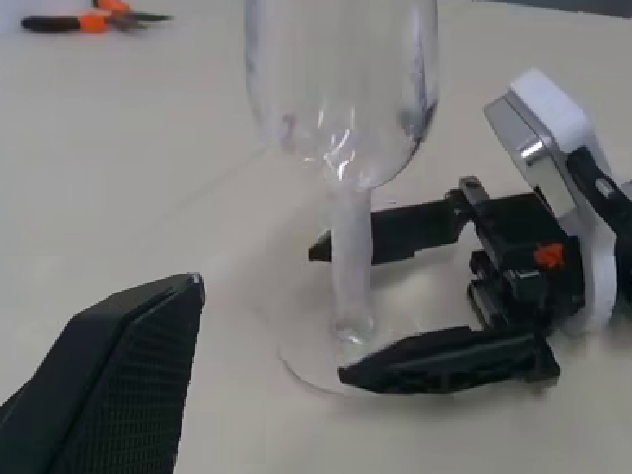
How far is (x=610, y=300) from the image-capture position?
0.837ft

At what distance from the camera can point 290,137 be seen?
0.225 m

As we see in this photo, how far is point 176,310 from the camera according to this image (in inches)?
3.64

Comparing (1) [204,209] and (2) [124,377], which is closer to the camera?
(2) [124,377]

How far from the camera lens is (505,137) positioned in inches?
9.72

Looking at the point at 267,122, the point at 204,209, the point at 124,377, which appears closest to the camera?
the point at 124,377

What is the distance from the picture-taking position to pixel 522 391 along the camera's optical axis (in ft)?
0.862

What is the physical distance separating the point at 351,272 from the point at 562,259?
0.087 metres

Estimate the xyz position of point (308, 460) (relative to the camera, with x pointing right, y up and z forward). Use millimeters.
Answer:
(-3, -85, 247)

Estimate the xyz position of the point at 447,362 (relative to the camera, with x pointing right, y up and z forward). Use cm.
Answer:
(4.9, -4.7, 23.8)

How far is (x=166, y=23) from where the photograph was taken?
693 millimetres

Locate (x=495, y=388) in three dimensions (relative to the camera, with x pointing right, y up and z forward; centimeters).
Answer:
(7.5, -6.4, 26.6)

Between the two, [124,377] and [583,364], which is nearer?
[124,377]

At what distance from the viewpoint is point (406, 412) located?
260mm

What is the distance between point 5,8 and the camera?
659 mm

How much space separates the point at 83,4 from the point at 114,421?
2.466 feet

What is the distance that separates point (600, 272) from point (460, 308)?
0.076m

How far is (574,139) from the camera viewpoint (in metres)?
0.231

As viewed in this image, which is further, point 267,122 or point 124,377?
point 267,122

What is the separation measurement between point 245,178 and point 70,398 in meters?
0.356

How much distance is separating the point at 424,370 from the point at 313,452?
5.4 centimetres

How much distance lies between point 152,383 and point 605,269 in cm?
21.5

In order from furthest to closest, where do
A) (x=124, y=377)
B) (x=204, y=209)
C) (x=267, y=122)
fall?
1. (x=204, y=209)
2. (x=267, y=122)
3. (x=124, y=377)
